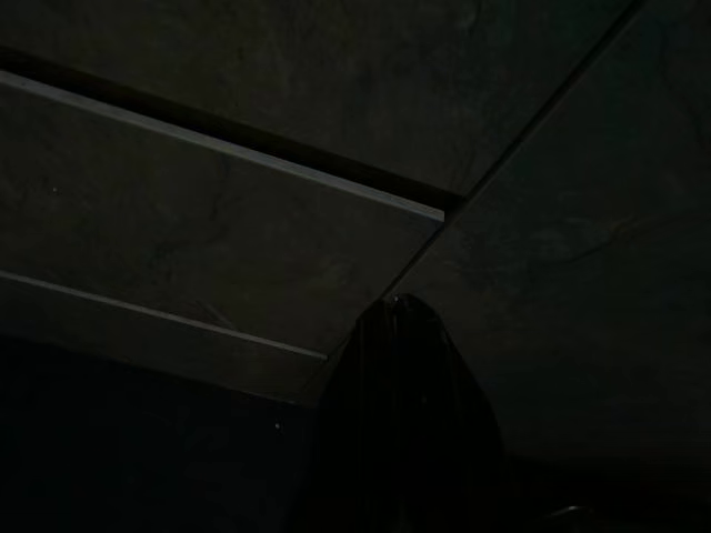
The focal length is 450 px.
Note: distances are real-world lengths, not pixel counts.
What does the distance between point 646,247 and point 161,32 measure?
0.225 meters

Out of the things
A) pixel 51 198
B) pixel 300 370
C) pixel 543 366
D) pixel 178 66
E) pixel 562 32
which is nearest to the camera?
pixel 562 32

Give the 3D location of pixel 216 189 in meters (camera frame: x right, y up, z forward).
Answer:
(-0.076, 0.036, 0.234)

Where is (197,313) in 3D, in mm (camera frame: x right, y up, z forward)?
(-149, -50, 408)

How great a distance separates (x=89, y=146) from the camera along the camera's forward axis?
0.222 meters

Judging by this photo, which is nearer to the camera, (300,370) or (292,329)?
(292,329)

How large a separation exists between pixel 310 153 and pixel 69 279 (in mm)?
310

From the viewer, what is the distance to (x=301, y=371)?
512mm

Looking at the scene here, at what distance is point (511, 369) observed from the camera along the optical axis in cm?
37.9

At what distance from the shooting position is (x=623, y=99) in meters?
0.149

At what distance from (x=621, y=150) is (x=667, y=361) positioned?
22.2 cm

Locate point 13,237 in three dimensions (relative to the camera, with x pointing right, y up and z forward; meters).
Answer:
(-0.259, 0.016, 0.332)

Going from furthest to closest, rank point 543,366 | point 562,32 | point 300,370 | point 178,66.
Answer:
1. point 300,370
2. point 543,366
3. point 178,66
4. point 562,32

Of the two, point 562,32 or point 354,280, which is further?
point 354,280

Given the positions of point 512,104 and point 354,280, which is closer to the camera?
point 512,104

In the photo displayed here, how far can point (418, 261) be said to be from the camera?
0.852ft

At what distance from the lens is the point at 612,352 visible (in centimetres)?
31.7

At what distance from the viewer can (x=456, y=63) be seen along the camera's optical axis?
14.9 centimetres

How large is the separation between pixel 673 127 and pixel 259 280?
0.251m

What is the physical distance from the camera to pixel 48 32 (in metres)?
0.168

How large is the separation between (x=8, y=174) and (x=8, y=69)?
0.297ft

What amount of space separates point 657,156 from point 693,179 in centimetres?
2.1

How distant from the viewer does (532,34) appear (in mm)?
136
